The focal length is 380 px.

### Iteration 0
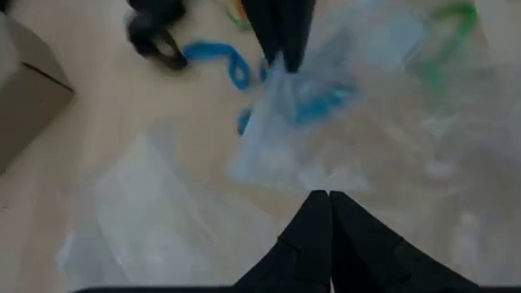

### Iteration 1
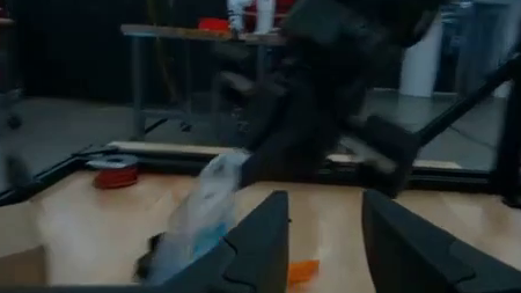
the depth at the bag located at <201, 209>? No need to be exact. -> 242 mm
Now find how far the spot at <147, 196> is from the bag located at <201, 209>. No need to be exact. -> 337 mm
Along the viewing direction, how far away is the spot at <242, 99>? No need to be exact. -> 317 mm
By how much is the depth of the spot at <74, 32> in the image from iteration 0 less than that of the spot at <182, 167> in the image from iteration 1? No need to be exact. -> 256 mm
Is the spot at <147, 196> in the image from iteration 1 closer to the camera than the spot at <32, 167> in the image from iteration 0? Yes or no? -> No
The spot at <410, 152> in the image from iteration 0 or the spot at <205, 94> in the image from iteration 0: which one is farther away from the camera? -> The spot at <205, 94> in the image from iteration 0
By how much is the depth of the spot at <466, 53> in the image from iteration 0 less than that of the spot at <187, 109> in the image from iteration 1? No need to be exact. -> 3452 mm
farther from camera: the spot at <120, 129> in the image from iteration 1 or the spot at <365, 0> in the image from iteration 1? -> The spot at <120, 129> in the image from iteration 1
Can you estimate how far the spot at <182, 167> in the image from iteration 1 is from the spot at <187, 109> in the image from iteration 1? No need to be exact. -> 3093 mm
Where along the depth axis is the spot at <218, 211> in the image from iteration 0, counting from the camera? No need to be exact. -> 241 mm
